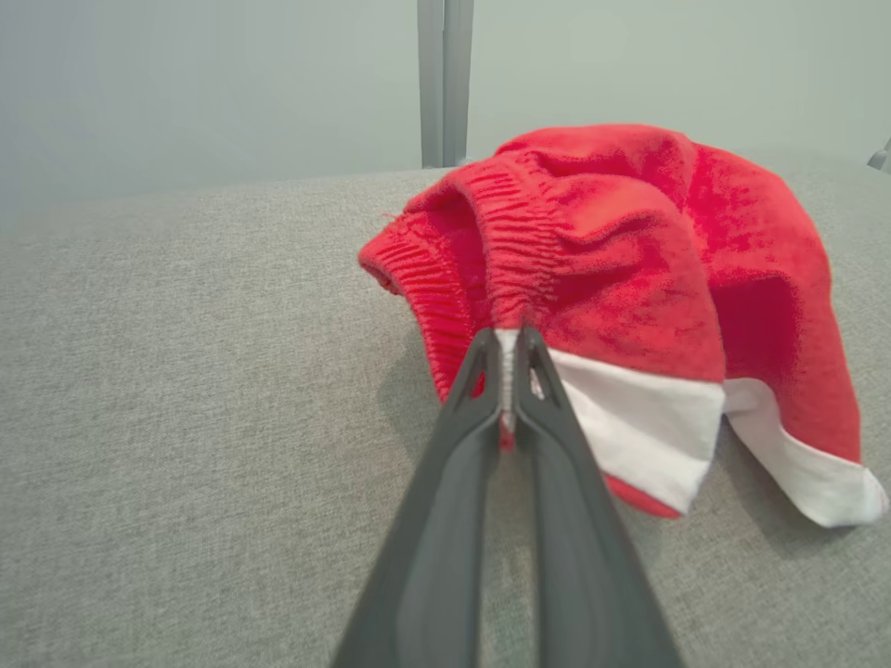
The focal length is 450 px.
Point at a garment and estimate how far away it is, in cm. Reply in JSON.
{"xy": [570, 216], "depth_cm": 11.9}
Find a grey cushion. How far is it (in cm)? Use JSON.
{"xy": [170, 402], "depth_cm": 17.3}
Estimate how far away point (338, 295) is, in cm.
23.0
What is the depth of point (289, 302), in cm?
22.1
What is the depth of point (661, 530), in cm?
16.0
